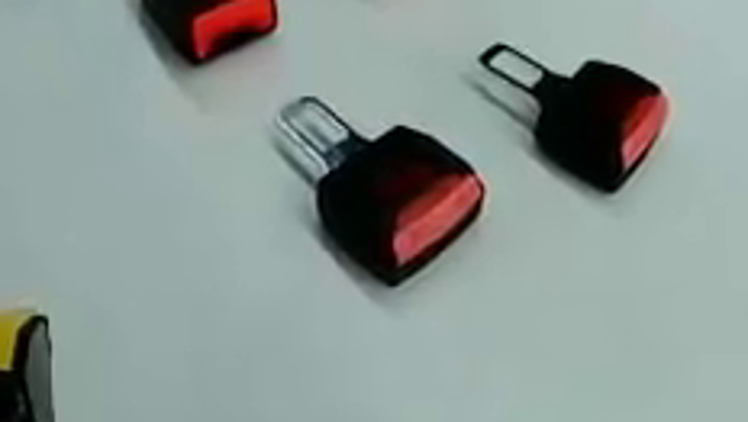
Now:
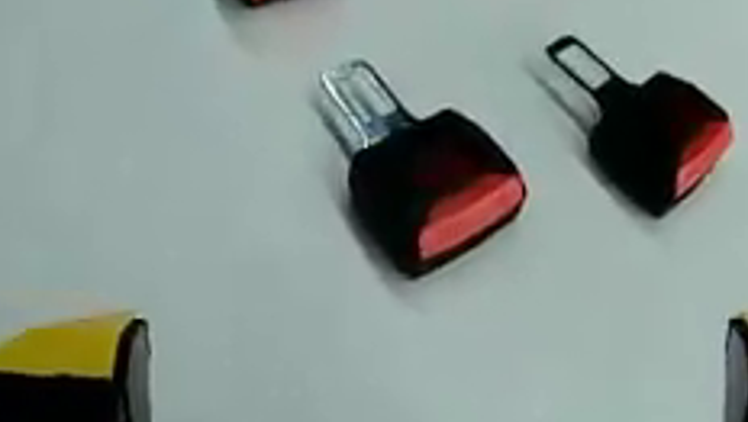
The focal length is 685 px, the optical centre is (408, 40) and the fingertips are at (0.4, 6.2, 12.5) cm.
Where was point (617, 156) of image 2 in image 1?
[562, 144]
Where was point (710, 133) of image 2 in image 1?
[646, 107]
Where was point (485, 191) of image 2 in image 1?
[445, 193]
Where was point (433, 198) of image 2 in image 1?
[399, 206]
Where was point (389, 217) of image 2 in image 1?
[360, 233]
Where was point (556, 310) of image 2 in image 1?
[531, 294]
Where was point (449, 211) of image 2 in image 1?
[416, 216]
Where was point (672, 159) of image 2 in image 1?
[615, 137]
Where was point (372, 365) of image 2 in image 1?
[361, 379]
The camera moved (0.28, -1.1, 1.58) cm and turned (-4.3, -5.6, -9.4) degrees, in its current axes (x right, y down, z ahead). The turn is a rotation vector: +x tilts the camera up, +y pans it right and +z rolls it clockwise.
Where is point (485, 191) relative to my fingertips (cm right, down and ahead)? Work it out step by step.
In image 1: (445, 193)
Lens distortion: small
Without the rotation = (445, 193) rotated by (4.3, 5.6, 9.4) degrees = (490, 150)
Disparity in y = 150 - 191 = -41 px
Pixels from centre = 150 - 40 = 110 px
Depth = (focal length × move down - pixels from centre × move ahead) / disparity = (685 × (-1.1) - 110 × 1.58) / (-41) = (-753.5 - 173.8) / (-41) = -927.3 / (-41) = 22.6 cm
Right of the camera = (x - centre x) × depth / focal length = (485 - 408) × 22.6 / 685 = 2.5 cm
Down from the camera = (y - centre y) × depth / focal length = (191 - 40) × 22.6 / 685 = 5.0 cm
From the fingertips = (right, down, depth) - fingertips = (2.5, 5.0, 22.6) - (0.4, 6.2, 12.5) = (2.1, -1.2, 10.1) cm
If I closed now, would that point be between the fingertips? no
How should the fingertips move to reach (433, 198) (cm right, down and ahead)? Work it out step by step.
In image 1: (399, 206)
Lens distortion: small
Without the rotation = (399, 206) rotated by (4.3, 5.6, 9.4) degrees = (443, 155)
Disparity in y = 155 - 198 = -43 px
Pixels from centre = 155 - 40 = 115 px
Depth = (focal length × move down - pixels from centre × move ahead) / disparity = (685 × (-1.1) - 115 × 1.58) / (-43) = (-753.5 - 181.7) / (-43) = -935.2 / (-43) = 21.7 cm
Right of the camera = (x - centre x) × depth / focal length = (433 - 408) × 21.7 / 685 = 0.8 cm
Down from the camera = (y - centre y) × depth / focal length = (198 - 40) × 21.7 / 685 = 5.0 cm
From the fingertips = (right, down, depth) - fingertips = (0.8, 5.0, 21.7) - (0.4, 6.2, 12.5) = (0.4, -1.2, 9.2) cm
If I closed now, would that point be between the fingertips? no
